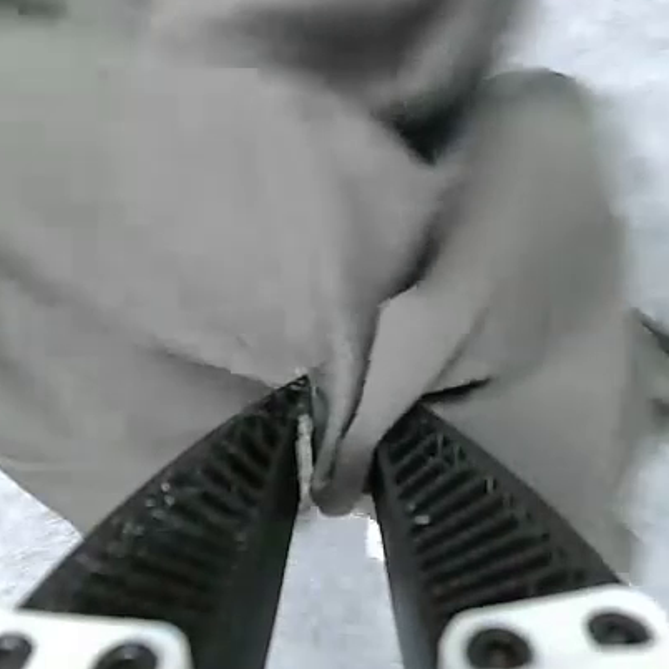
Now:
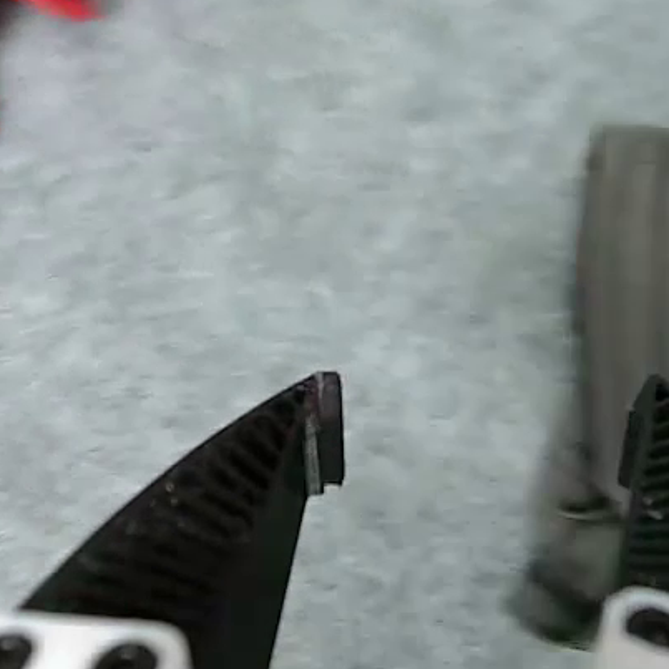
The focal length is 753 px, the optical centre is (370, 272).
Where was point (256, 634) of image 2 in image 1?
on the gripper
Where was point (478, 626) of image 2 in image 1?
out of view
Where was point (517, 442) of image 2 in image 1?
out of view
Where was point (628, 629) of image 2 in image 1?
on the gripper
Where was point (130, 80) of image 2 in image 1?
hidden
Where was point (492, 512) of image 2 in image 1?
out of view
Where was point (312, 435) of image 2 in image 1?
on the gripper
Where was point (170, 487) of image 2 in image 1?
on the gripper
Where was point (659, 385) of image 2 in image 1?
on the gripper
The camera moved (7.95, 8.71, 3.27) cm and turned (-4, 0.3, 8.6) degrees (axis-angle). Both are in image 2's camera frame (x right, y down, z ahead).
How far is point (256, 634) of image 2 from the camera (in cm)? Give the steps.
Match in image 1: it moves with the camera, so can't triangulate
Estimated depth ≈ 9.3 cm
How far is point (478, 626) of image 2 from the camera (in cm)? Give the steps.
Match in image 1: out of view, so can't triangulate
Estimated depth ≈ 22.5 cm
